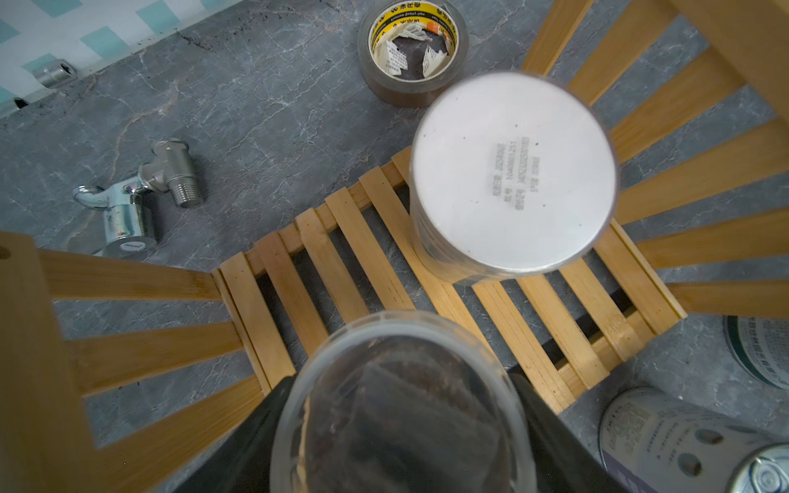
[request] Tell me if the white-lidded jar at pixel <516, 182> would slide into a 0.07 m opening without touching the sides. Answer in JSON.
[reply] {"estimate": false}
